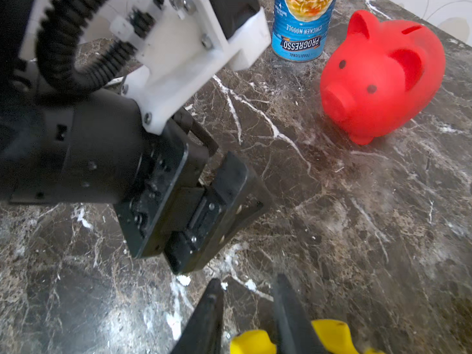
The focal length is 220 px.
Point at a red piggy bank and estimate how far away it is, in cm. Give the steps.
Location: (383, 71)
Opposite edges: (332, 54), (427, 104)
Apparent size = sqrt((427 - 332)^2 + (104 - 54)^2) = 107 px
Real size: about 9.9 cm
Depth = focal length * real size / apparent size = 220 * 9.9 / 107 = 20.4 cm
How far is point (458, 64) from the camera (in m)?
0.33
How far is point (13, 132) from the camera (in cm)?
7.6
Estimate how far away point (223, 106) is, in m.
0.29
